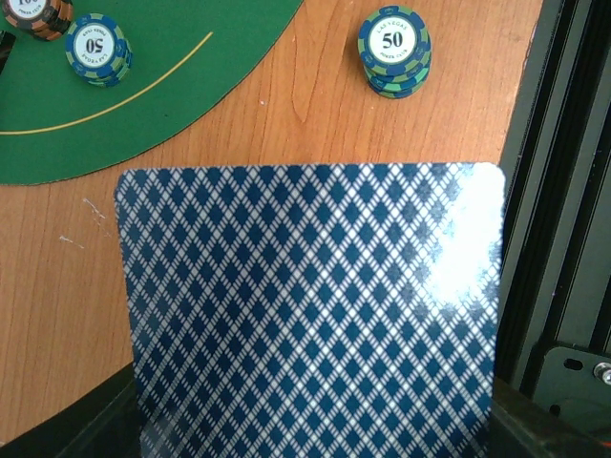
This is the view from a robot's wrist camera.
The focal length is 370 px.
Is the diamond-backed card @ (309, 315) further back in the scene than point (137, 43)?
No.

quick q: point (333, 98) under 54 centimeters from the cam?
Yes.

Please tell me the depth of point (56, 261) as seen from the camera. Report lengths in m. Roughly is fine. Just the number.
0.27

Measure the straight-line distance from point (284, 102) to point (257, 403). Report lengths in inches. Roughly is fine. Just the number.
8

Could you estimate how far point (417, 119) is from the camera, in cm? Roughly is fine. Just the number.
23

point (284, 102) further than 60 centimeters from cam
No.

